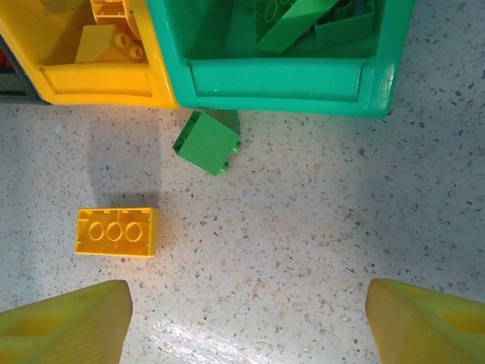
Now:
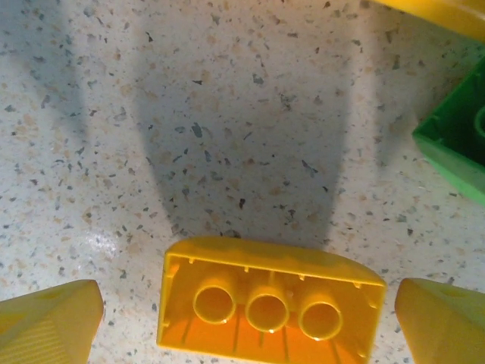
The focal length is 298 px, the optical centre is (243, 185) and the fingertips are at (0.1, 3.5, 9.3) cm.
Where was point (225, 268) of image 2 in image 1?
[100, 213]
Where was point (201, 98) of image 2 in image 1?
[108, 154]
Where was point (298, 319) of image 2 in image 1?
[125, 233]
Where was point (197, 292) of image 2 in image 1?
[90, 226]
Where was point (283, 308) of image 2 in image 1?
[119, 228]
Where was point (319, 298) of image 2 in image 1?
[133, 221]
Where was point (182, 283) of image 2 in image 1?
[86, 224]
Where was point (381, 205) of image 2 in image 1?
[178, 185]
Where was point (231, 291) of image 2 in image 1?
[102, 224]
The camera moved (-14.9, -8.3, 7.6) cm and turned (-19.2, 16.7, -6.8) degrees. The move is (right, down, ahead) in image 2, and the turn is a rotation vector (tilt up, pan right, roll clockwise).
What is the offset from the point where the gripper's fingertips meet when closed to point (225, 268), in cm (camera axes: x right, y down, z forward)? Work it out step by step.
In image 1: (100, 213)
Lens distortion: small
Without the rotation = (100, 213) rotated by (19.2, -16.7, 6.8) degrees = (-35, 77)
Parallax in x = -35 − 225 = -260 px
Pixels from centre = -35 − 243 = -278 px
Depth = (focal length × move right − pixels from centre × move ahead) / parallax = (298 × (-14.9) − (-278) × 7.6) / (-260) = (-4440.2 − (-2112.8)) / (-260) = -2327.4 / (-260) = 9.0 cm
Right of the camera = (x − centre x) × depth / focal length = (225 − 243) × 9.0 / 298 = -0.5 cm
Down from the camera = (y − centre y) × depth / focal length = (268 − 185) × 9.0 / 298 = 2.5 cm
Offset = (right, down, depth) − fingertips = (-0.5, 2.5, 9.0) − (0.1, 3.5, 9.3) = (-0.6, -1.0, -0.3) cm
Is that point where the fingertips would close? maybe
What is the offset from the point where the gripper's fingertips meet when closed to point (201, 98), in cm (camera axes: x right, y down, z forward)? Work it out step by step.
In image 1: (108, 154)
Lens distortion: small
Without the rotation = (108, 154) rotated by (19.2, -16.7, 6.8) degrees = (-31, -5)
Parallax in x = -31 − 201 = -232 px
Pixels from centre = -31 − 243 = -274 px
Depth = (focal length × move right − pixels from centre × move ahead) / parallax = (298 × (-14.9) − (-274) × 7.6) / (-232) = (-4440.2 − (-2082.4)) / (-232) = -2357.8 / (-232) = 10.2 cm
Right of the camera = (x − centre x) × depth / focal length = (201 − 243) × 10.2 / 298 = -1.4 cm
Down from the camera = (y − centre y) × depth / focal length = (98 − 185) × 10.2 / 298 = -3.0 cm
Offset = (right, down, depth) − fingertips = (-1.4, -3.0, 10.2) − (0.1, 3.5, 9.3) = (-1.5, -6.5, 0.9) cm
Is that point where the fingertips would close? no
